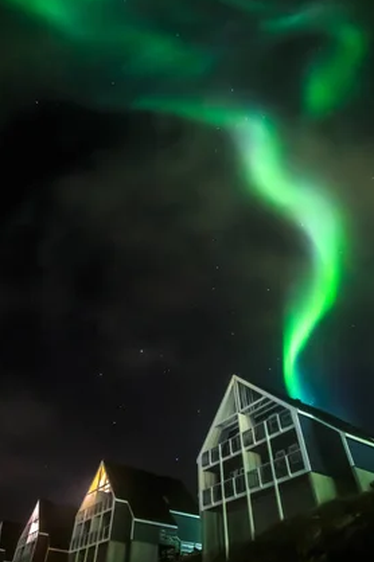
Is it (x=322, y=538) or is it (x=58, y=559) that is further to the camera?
(x=58, y=559)

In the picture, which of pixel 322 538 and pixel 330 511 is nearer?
pixel 322 538

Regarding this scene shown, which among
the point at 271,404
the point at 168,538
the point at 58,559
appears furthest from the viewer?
the point at 58,559

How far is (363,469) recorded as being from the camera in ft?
80.1

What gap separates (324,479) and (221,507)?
832 cm

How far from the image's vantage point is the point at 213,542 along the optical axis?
26570mm

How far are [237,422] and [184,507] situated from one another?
15.1m

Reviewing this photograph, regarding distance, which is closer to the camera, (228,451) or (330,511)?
(330,511)

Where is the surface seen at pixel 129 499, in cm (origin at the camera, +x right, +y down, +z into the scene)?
(-501, 1922, 3610)

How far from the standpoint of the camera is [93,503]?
38697 mm

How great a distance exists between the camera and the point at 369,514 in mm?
13551

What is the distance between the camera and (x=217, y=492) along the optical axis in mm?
27513

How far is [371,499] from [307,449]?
8.01m

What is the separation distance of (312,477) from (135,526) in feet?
61.3

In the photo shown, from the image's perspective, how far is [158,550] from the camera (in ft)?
111

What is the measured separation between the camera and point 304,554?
45.5 ft

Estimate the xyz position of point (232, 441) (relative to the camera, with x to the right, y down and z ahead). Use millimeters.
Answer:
(3007, 11072, 28176)

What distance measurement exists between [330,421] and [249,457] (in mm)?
5668

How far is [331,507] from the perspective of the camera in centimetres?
1720

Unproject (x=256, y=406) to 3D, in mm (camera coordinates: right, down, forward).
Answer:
(4629, 8680, 28025)

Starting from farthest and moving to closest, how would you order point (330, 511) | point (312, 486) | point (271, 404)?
point (271, 404)
point (312, 486)
point (330, 511)

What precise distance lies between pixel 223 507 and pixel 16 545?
129 ft

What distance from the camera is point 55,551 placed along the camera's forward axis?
43644 mm
